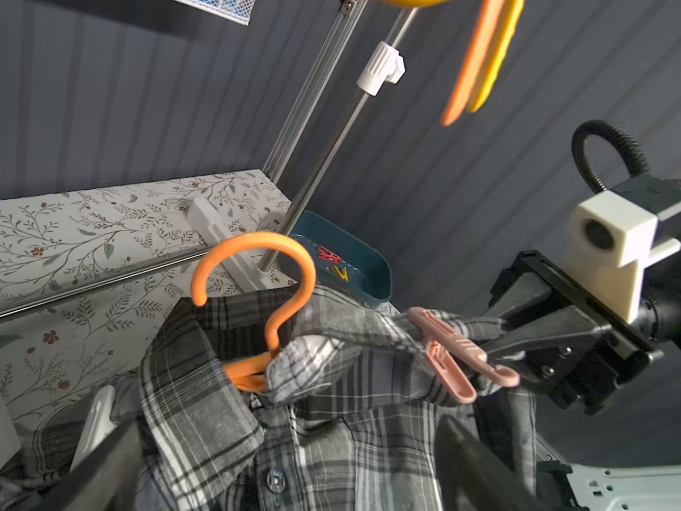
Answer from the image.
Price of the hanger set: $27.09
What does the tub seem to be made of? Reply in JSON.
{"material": "plastic"}

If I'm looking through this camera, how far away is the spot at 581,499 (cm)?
45.5 cm

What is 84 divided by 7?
84 divided by 7 is 12.

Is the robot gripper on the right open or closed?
It looks closed, pinching the fabric near the clothespin.

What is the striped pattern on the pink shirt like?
The shirt isn't pink and striped; it's grey plaid.

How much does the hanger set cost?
The hanger set costs $27.09.

